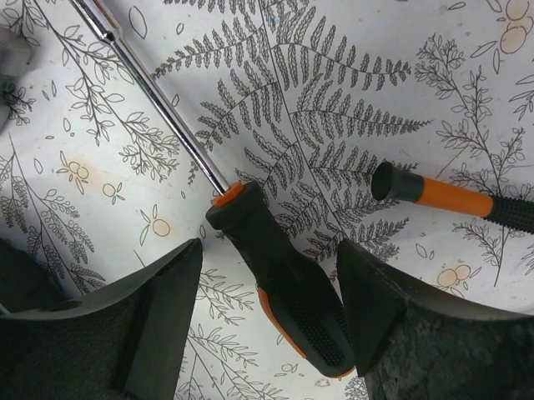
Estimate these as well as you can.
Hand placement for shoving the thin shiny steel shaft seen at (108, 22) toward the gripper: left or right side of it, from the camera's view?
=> left
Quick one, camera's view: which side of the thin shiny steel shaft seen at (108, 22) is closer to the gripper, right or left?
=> right
